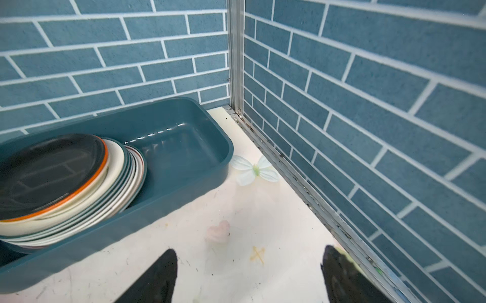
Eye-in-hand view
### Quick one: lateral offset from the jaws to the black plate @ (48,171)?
Left: 30.9 cm

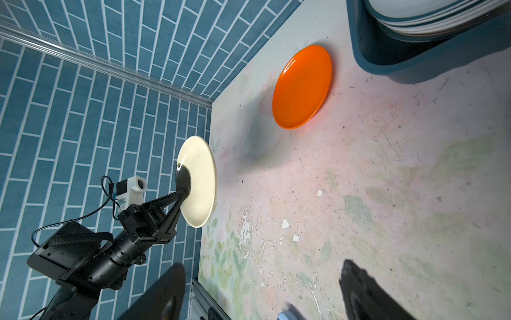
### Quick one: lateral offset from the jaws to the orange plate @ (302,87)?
Right: 9.2 cm

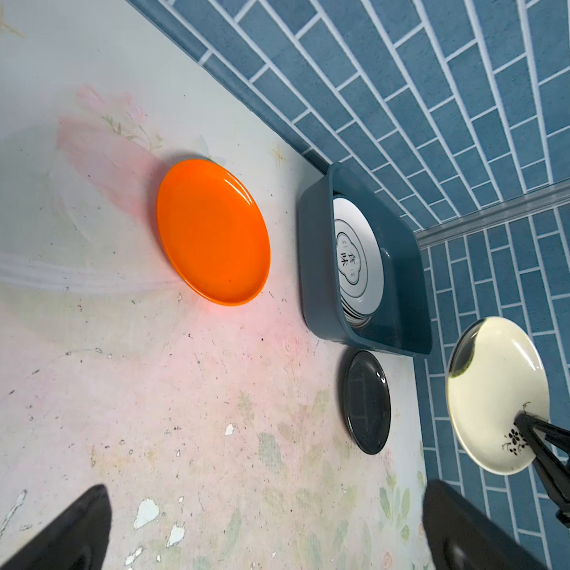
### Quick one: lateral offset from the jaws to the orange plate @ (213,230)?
Left: 5.5 cm

